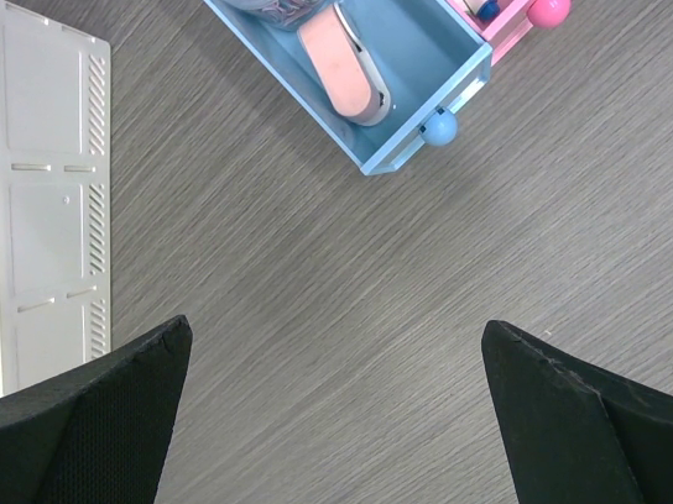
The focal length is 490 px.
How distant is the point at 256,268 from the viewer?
0.32 m

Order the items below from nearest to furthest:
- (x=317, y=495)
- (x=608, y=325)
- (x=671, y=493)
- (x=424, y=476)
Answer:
(x=671, y=493), (x=608, y=325), (x=424, y=476), (x=317, y=495)

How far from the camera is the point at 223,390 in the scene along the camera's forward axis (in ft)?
1.12

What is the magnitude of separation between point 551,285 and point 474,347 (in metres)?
0.06

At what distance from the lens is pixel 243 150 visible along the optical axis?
313mm

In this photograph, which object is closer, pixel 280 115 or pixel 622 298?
pixel 622 298

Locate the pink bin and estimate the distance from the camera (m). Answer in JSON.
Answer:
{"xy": [515, 16], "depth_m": 0.203}

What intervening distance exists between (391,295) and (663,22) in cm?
20.6

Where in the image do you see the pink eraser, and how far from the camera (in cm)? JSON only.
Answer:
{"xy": [343, 68], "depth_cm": 24.9}

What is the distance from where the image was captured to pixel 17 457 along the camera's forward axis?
0.07 metres

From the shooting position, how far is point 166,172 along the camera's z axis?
328 mm

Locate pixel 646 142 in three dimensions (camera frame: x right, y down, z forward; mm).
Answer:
(167, -59, 256)

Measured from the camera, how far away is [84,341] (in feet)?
1.09

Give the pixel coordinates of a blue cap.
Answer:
[488, 9]

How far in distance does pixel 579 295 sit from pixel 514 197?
0.226 feet

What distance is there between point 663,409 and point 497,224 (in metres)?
0.21

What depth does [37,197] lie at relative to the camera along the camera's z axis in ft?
0.93

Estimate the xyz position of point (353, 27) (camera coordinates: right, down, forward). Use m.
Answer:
(0.009, -0.122, 0.266)

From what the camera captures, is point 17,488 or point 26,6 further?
point 26,6

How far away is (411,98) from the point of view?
0.922 ft
